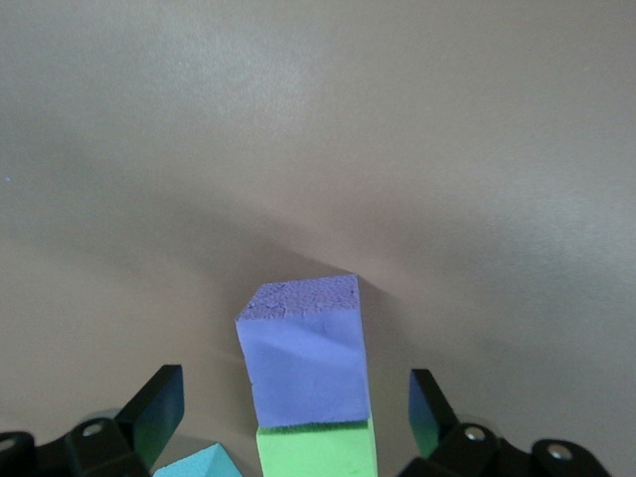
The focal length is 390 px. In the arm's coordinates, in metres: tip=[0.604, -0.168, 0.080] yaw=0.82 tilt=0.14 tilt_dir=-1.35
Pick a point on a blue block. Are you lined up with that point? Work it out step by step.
Blue block: at (211, 462)
Where the gripper would land: (304, 356)
Offset right in the picture ≈ -0.074 m
Offset up in the picture ≈ -0.104 m
Picture right, in the arm's axes = (cos(yaw), sin(yaw)) = (cos(0.82), sin(0.82)) = (0.682, 0.731)
Picture up, in the arm's axes = (-sin(yaw), cos(yaw)) = (-0.731, 0.682)
Move = offset right * picture right + offset up * picture up = -0.074 * (0.682, 0.731) + (-0.104) * (-0.731, 0.682) = (0.026, -0.125) m
Goal = tip + move = (0.604, -0.168) + (0.026, -0.125) = (0.630, -0.293) m
Length of the move = sqrt(0.026^2 + (-0.125)^2) = 0.128 m
Lined up (within 0.02 m)? 0.128 >= 0.02, so no
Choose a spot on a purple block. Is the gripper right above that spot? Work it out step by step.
Purple block: at (299, 328)
Where the gripper would land: (304, 356)
Offset right in the picture ≈ -0.002 m
Offset up in the picture ≈ 0.016 m
Picture right, in the arm's axes = (cos(yaw), sin(yaw)) = (cos(0.82), sin(0.82)) = (0.682, 0.731)
Picture up, in the arm's axes = (-sin(yaw), cos(yaw)) = (-0.731, 0.682)
Move = offset right * picture right + offset up * picture up = -0.002 * (0.682, 0.731) + 0.016 * (-0.731, 0.682) = (-0.013, 0.009) m
Goal = tip + move = (0.604, -0.168) + (-0.013, 0.009) = (0.591, -0.159) m
Length of the move = sqrt((-0.013)^2 + 0.009^2) = 0.016 m
Lined up (within 0.02 m)? 0.016 < 0.02, so yes
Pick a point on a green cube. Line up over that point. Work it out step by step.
Green cube: at (312, 449)
Where the gripper would land: (304, 356)
Offset right in the picture ≈ 0.002 m
Offset up in the picture ≈ -0.054 m
Picture right, in the arm's axes = (cos(yaw), sin(yaw)) = (cos(0.82), sin(0.82)) = (0.682, 0.731)
Picture up, in the arm's axes = (-sin(yaw), cos(yaw)) = (-0.731, 0.682)
Move = offset right * picture right + offset up * picture up = 0.002 * (0.682, 0.731) + (-0.054) * (-0.731, 0.682) = (0.041, -0.035) m
Goal = tip + move = (0.604, -0.168) + (0.041, -0.035) = (0.645, -0.203) m
Length of the move = sqrt(0.041^2 + (-0.035)^2) = 0.054 m
Lined up before the move (within 0.02 m)? 0.054 >= 0.02, so no
